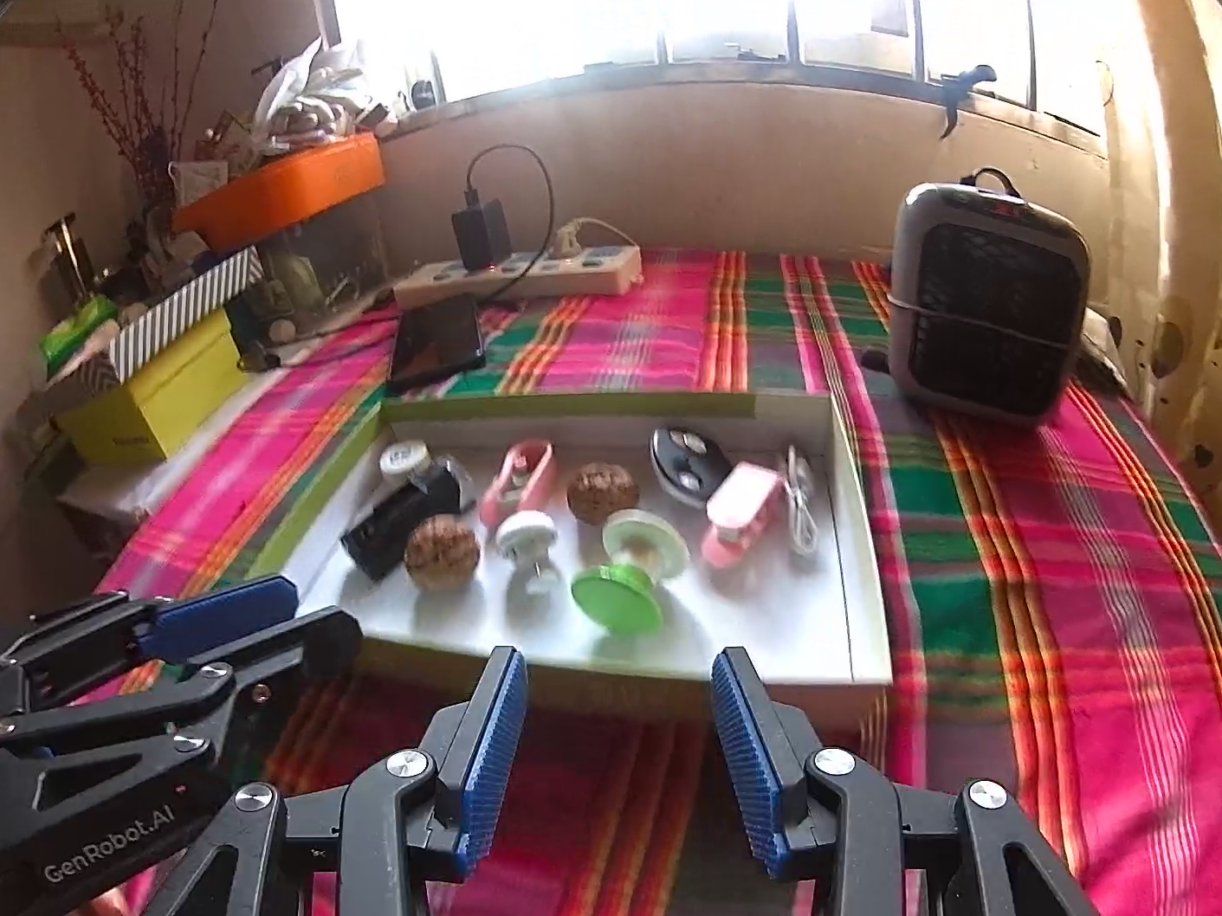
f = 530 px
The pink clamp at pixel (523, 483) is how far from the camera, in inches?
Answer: 9.5 inches
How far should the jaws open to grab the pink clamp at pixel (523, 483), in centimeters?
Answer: 2.6 centimeters
